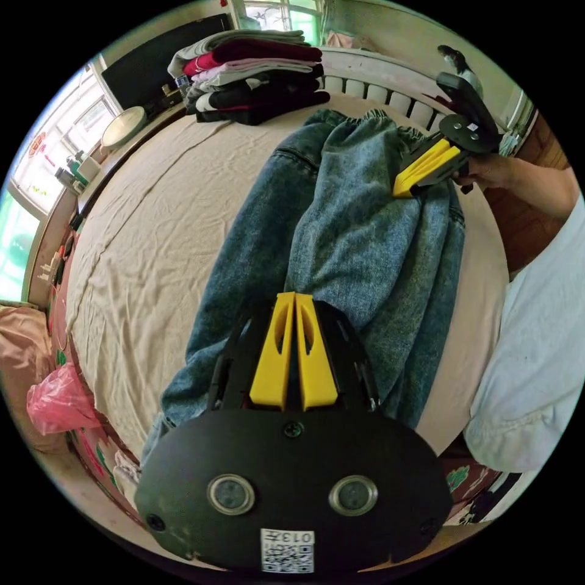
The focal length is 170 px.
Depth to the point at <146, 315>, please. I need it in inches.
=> 9.3 inches.
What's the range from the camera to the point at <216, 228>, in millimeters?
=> 268 millimeters.
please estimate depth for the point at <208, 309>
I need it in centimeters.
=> 19.5 centimeters.
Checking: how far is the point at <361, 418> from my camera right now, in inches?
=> 1.9 inches.
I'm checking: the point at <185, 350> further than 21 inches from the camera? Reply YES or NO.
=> NO.
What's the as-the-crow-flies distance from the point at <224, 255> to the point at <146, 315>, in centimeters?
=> 19.6 centimeters.
